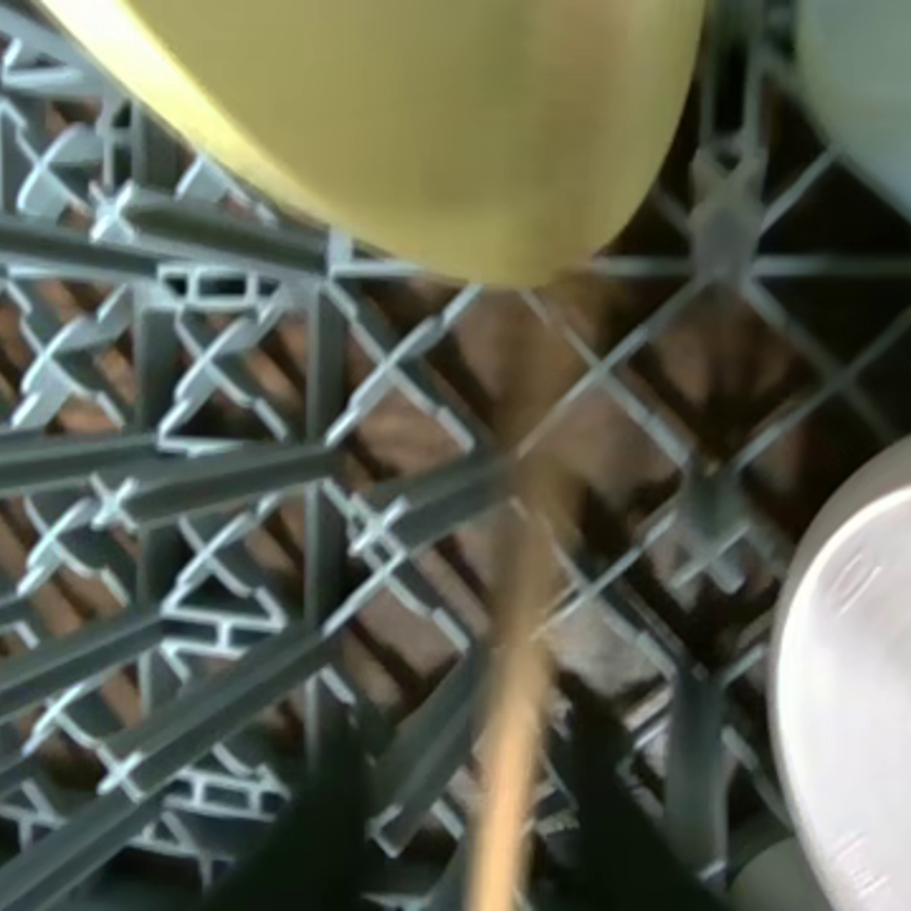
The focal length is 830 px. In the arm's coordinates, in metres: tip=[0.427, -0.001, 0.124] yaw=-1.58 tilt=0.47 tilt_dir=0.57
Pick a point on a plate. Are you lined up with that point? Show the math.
Plate: pixel (413, 102)
Going straight down, the gripper lands at: (590, 558)
Gap right in the picture ≈ -0.008 m
Gap up in the picture ≈ 0.074 m
Picture right, in the arm's axes = (cos(yaw), sin(yaw)) = (cos(-1.58), sin(-1.58)) = (-0.009, -1.000)
Picture up, in the arm's axes = (-sin(yaw), cos(yaw)) = (1.000, -0.009)
Move = gap right × picture right + gap up × picture up = -0.008 × (-0.009, -1.000) + 0.074 × (1.000, -0.009) = (0.074, 0.007) m
Goal = tip + move = (0.427, -0.001) + (0.074, 0.007) = (0.501, 0.006) m
Length of the move = √(0.074² + 0.007²) = 0.074 m
Lined up (within 0.02 m)? 0.074 ≥ 0.02, so no
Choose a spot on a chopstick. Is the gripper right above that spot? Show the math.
Chopstick: pixel (517, 684)
Going straight down, the gripper lands at: (590, 558)
Gap right in the picture ≈ -0.018 m
Gap up in the picture ≈ -0.034 m
Picture right, in the arm's axes = (cos(yaw), sin(yaw)) = (cos(-1.58), sin(-1.58)) = (-0.009, -1.000)
Picture up, in the arm's axes = (-sin(yaw), cos(yaw)) = (1.000, -0.009)
Move = gap right × picture right + gap up × picture up = -0.018 × (-0.009, -1.000) + (-0.034) × (1.000, -0.009) = (-0.034, 0.018) m
Goal = tip + move = (0.427, -0.001) + (-0.034, 0.018) = (0.393, 0.017) m
Length of the move = √((-0.034)² + 0.018²) = 0.038 m
Lined up (within 0.02 m)? 0.038 ≥ 0.02, so no
